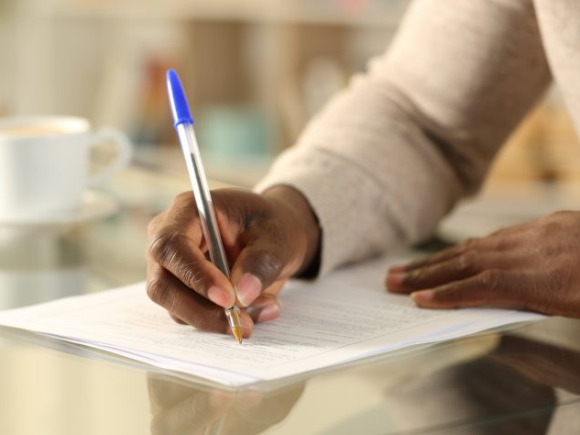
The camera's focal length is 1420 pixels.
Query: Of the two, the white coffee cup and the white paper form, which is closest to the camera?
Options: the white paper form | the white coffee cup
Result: the white paper form
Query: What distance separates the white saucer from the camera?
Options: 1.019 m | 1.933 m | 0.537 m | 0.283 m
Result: 1.019 m
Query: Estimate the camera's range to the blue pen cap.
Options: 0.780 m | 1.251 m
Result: 0.780 m
